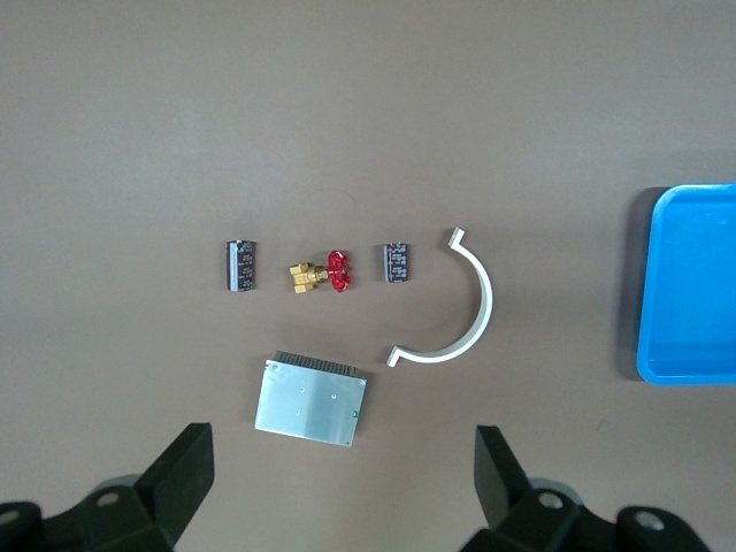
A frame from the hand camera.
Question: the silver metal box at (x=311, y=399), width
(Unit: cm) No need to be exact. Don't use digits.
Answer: Thirteen centimetres

